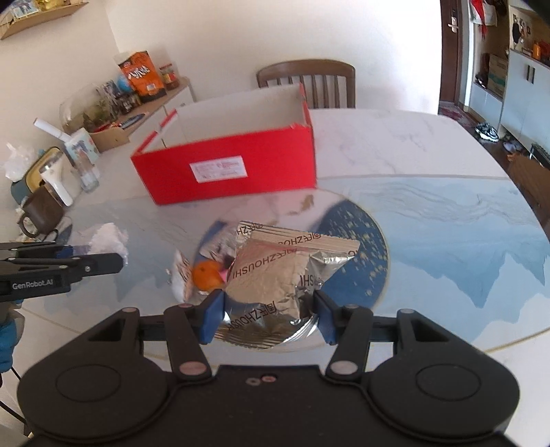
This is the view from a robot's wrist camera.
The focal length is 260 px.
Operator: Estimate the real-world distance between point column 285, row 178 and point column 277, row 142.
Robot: 6.6cm
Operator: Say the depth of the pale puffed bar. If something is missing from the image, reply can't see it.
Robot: can't see it
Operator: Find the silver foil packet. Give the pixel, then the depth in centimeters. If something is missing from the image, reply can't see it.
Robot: column 275, row 275, 13.5cm
